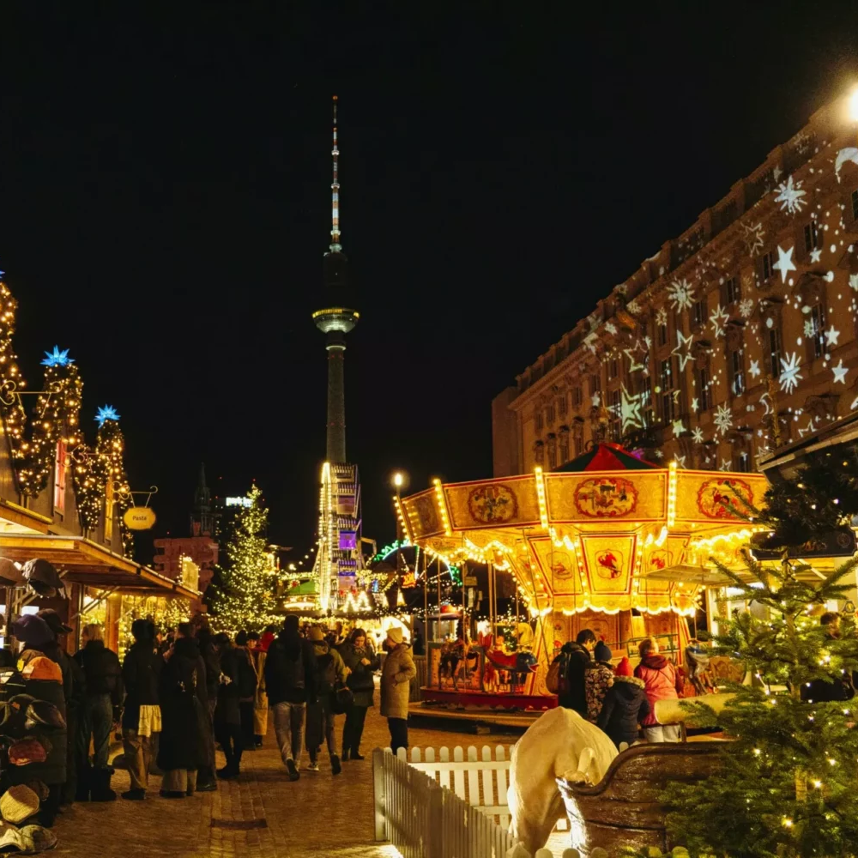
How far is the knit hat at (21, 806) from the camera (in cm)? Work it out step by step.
Opposite edges: (0, 804), (39, 804)
True span ~ 27.7 cm
Span in pixels = 39 - 0 = 39 px
Focal length ~ 1050 px
Depth = focal length * true span / span in pixels = 1050 * 27.7 / 39 = 745.8 cm
